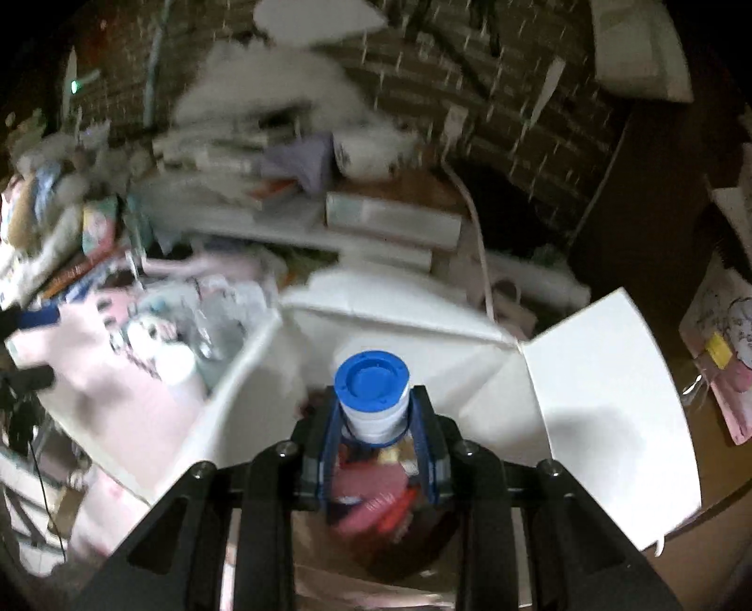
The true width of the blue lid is 29 millimetres.
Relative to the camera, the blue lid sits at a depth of 116 millimetres.
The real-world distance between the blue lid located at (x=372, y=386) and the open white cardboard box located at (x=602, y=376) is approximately 112 millimetres.
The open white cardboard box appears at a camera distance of 106 millimetres.
